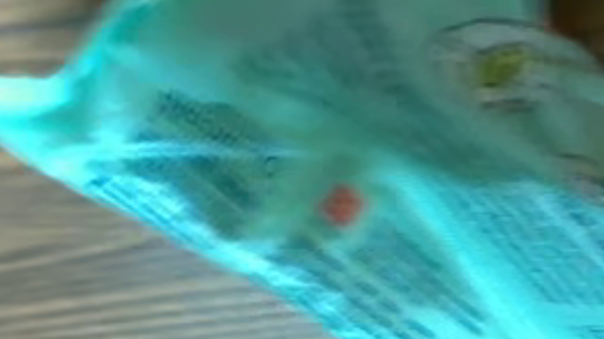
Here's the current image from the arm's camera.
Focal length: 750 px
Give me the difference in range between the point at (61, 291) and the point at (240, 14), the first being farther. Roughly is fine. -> 68 millimetres
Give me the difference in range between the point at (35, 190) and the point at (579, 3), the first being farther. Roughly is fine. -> 31 millimetres
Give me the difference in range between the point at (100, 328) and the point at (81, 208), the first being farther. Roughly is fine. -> 23 millimetres
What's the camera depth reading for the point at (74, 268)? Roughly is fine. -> 153 millimetres
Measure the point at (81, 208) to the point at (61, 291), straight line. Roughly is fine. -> 26 millimetres
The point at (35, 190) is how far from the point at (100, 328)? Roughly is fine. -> 41 millimetres
